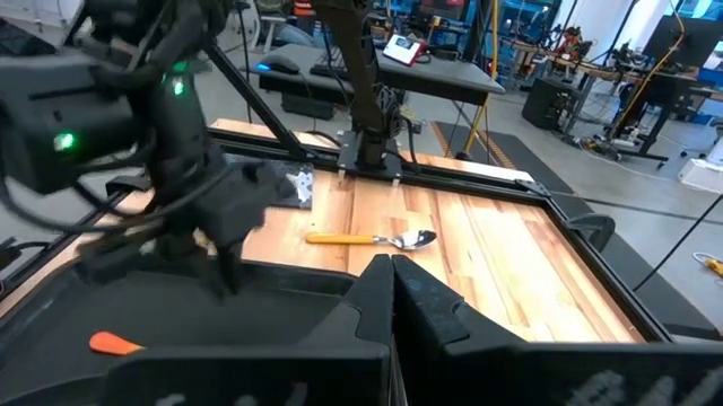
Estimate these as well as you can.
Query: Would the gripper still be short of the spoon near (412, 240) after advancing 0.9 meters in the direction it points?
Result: no
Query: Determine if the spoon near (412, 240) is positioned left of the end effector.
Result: no
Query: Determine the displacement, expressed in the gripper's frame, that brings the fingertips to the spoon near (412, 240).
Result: right: 0.069 meters; down: 0.183 meters; forward: 0.393 meters
